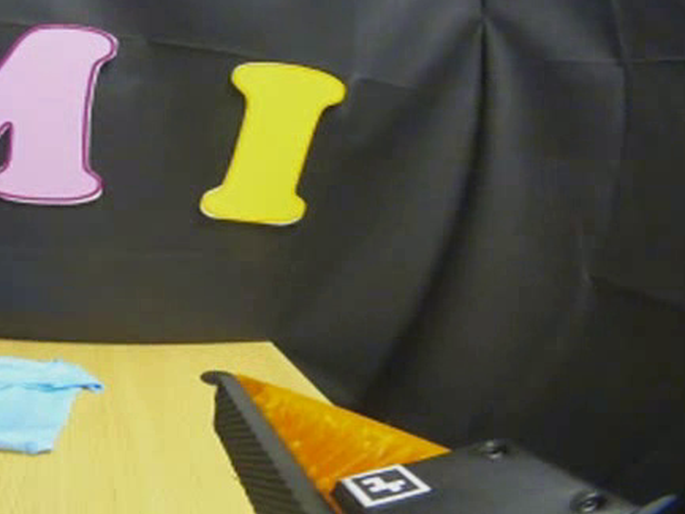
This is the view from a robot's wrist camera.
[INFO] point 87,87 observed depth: 50.6 cm
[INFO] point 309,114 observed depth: 71.0 cm
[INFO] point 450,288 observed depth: 93.7 cm
